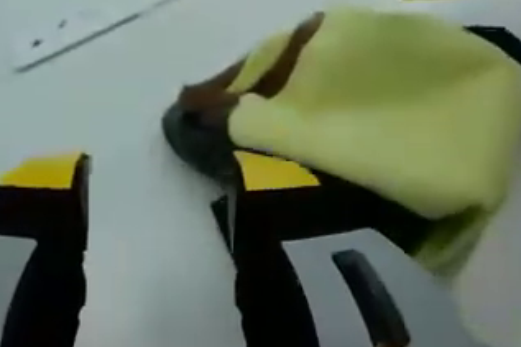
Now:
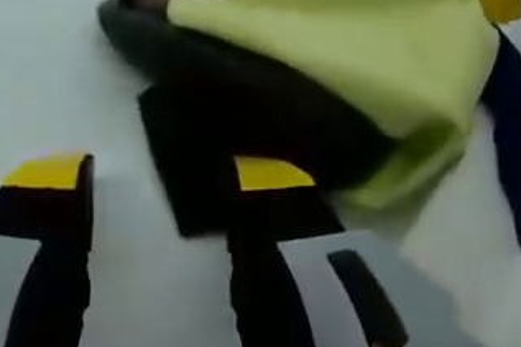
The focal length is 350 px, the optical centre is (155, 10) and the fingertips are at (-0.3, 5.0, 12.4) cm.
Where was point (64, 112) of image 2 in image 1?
[142, 218]
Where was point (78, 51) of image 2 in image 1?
[149, 164]
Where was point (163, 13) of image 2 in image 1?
[226, 133]
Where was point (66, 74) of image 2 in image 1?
[140, 185]
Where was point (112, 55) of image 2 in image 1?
[181, 164]
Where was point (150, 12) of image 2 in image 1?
[214, 131]
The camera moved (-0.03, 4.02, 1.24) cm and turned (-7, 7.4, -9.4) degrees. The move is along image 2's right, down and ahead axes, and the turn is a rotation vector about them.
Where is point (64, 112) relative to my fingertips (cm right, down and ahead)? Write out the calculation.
Match in image 1: (142, 218)
Lens distortion: too large to triangulate
Depth by eye ≈ 15.7 cm
Right of the camera ≈ -4.3 cm
Down from the camera ≈ 4.9 cm
Offset = (right, down, depth) - fingertips = (-4.3, 4.9, 15.7) - (-0.3, 5.0, 12.4) = (-4.0, -0.1, 3.3) cm
If I closed now, would that point be between the fingertips? no
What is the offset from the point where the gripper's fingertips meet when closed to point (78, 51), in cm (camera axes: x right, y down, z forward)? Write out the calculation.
Match in image 1: (149, 164)
Lens distortion: too large to triangulate
Depth by eye ≈ 18.8 cm
Right of the camera = (x - centre x) · depth / focal length = (78 - 155) · 18.8 / 350 = -4.1 cm
Down from the camera = (y - centre y) · depth / focal length = (51 - 10) · 18.8 / 350 = 2.2 cm
Offset = (right, down, depth) - fingertips = (-4.1, 2.2, 18.8) - (-0.3, 5.0, 12.4) = (-3.8, -2.8, 6.4) cm
If I closed now, would that point be between the fingertips? no
